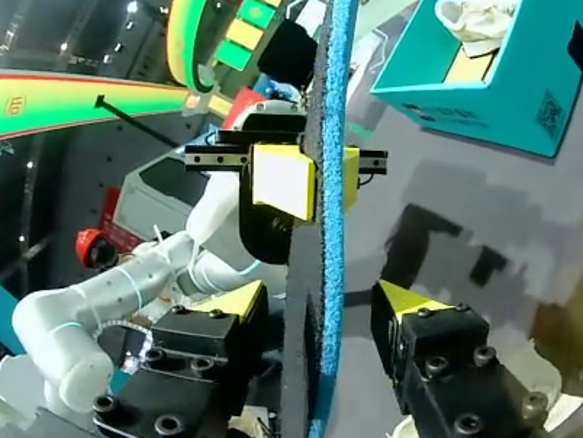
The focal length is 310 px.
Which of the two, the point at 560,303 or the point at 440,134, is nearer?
the point at 560,303

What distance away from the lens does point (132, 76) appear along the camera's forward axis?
662.4 centimetres

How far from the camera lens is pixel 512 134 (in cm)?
28.4

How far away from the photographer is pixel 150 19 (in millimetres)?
5833

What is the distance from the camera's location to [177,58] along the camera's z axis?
21.187 feet

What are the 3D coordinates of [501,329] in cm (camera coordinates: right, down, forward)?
(21.4, 12.8, 25.5)

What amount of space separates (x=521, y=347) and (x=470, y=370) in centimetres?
25.0

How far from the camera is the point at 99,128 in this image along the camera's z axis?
247.38 inches

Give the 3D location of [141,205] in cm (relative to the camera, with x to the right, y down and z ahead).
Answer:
(-270.5, -16.7, 508.0)

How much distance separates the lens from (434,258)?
0.413 meters

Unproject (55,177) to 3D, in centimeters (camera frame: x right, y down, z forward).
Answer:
(-587.0, -73.4, 593.1)

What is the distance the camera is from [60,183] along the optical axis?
607.2 centimetres

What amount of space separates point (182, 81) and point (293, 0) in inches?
135.96

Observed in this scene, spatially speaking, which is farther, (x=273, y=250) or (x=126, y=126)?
(x=126, y=126)

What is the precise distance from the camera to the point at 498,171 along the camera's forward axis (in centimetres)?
34.4

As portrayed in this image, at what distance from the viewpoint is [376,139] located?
815mm

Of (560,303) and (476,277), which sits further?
(476,277)

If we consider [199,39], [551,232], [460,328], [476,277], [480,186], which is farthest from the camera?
[199,39]

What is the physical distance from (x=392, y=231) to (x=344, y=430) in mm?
369

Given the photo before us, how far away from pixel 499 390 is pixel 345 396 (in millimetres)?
470

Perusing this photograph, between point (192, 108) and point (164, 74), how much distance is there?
3.786 feet

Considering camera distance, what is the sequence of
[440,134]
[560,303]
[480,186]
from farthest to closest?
[440,134], [480,186], [560,303]

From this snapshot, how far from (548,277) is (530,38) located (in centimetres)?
24.7
